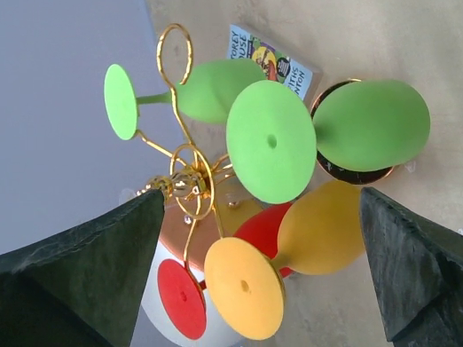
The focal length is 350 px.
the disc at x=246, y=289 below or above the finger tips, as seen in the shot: below
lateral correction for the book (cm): right 1.4
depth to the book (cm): 56.4
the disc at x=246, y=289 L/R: left
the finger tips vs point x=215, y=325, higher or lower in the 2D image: higher
